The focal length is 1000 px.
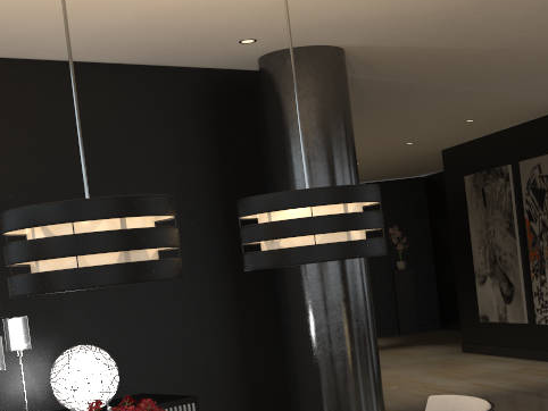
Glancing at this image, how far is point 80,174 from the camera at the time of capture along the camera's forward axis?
5.89 m

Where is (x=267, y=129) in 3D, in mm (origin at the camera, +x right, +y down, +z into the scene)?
(-35, -468, 6374)

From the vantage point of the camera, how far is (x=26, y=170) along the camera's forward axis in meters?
5.70

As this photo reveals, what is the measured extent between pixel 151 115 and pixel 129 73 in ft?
0.92

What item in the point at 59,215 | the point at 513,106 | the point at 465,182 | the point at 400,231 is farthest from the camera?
the point at 400,231

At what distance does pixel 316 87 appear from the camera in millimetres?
6196

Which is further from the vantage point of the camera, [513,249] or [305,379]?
[513,249]

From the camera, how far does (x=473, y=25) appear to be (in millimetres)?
6121

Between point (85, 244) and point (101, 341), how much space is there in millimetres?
3018

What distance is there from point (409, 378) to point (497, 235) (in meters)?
2.17

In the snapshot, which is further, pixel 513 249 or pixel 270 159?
pixel 513 249

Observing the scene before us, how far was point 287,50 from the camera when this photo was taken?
6.22m

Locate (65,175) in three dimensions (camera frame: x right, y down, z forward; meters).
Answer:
(-1.18, -0.16, 5.84)

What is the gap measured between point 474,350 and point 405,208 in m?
5.12

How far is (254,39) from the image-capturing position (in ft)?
19.3

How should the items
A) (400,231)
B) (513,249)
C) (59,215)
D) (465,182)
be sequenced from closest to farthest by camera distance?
(59,215), (513,249), (465,182), (400,231)

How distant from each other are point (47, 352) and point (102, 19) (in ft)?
6.07

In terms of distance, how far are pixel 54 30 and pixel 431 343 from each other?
429 inches

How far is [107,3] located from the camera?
4.87m

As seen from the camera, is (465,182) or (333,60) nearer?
(333,60)

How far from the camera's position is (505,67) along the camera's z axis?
7675 mm

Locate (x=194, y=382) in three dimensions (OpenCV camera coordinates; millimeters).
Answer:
(-489, 1095, 6182)

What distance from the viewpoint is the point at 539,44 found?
6.93 meters
